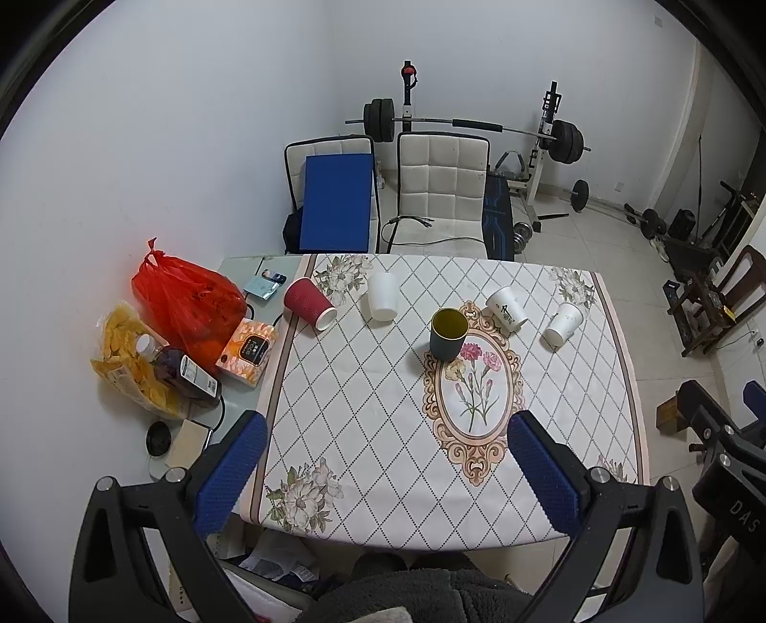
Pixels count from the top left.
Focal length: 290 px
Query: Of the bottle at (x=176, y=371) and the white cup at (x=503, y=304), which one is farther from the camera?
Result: The white cup.
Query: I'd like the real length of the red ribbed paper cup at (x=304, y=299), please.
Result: 11.8 centimetres.
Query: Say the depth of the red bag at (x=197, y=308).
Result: 51.0 centimetres.
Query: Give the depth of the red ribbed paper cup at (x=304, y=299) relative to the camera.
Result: 56.9 centimetres.
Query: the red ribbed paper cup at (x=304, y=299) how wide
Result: 6.5 centimetres.
